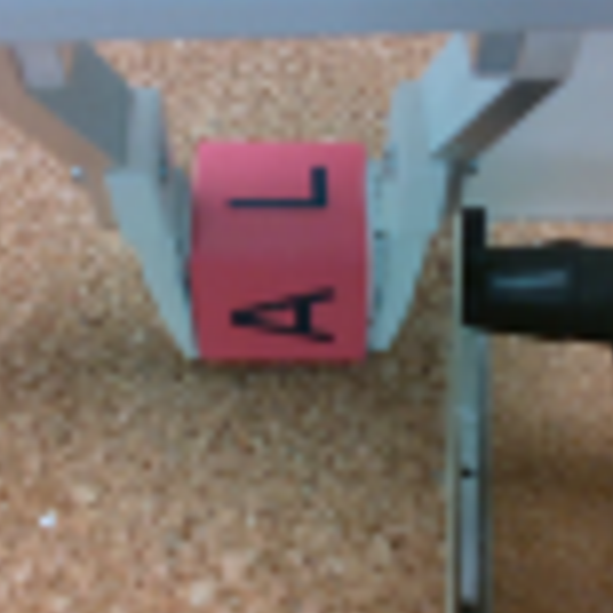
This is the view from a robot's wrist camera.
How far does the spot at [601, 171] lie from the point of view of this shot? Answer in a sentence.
Relative to the camera, the spot at [601, 171] sits at a depth of 45.7 centimetres.
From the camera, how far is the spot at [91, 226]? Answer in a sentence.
The distance from the camera to the spot at [91, 226] is 22.1 centimetres.
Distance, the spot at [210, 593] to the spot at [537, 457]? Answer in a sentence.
The distance separating the spot at [210, 593] and the spot at [537, 457] is roughly 27.5 centimetres.
